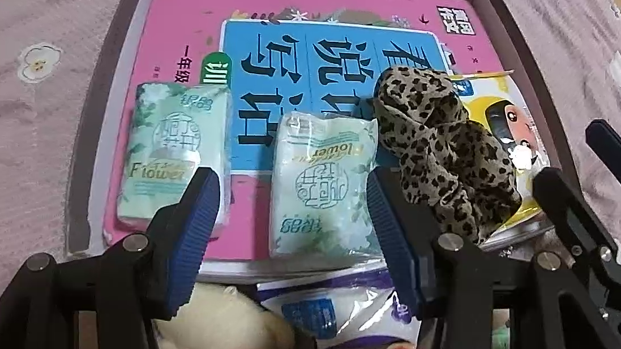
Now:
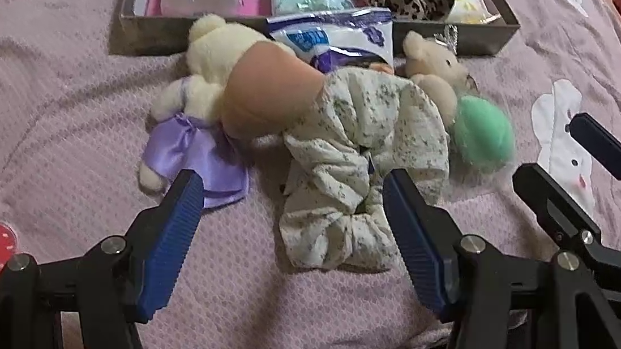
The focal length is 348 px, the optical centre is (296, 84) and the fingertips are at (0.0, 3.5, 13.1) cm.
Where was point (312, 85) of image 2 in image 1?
out of view
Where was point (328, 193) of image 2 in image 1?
out of view
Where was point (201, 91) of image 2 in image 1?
out of view
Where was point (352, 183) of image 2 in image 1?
out of view
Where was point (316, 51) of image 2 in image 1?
[318, 343]
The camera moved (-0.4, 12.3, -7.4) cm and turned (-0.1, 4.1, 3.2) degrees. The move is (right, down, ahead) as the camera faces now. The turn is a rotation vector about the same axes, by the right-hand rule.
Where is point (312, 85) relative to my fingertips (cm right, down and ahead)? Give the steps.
In image 1: out of view, so can't triangulate
Depth by eye ≈ 15.8 cm
Right of the camera = (x − centre x) × depth / focal length = (312 − 296) × 15.8 / 348 = 0.7 cm
Down from the camera = (y − centre y) × depth / focal length = (85 − 84) × 15.8 / 348 = 0.0 cm
From the fingertips = (right, down, depth) − fingertips = (0.7, 0.0, 15.8) − (0.0, 3.5, 13.1) = (0.7, -3.5, 2.7) cm
Between the fingers? no
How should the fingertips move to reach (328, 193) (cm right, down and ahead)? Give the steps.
In image 1: out of view, so can't triangulate
Depth by eye ≈ 15.3 cm
Right of the camera ≈ 1.5 cm
Down from the camera ≈ 5.0 cm
From the fingertips = (right, down, depth) − fingertips = (1.5, 5.0, 15.3) − (0.0, 3.5, 13.1) = (1.5, 1.5, 2.2) cm
Between the fingers? no
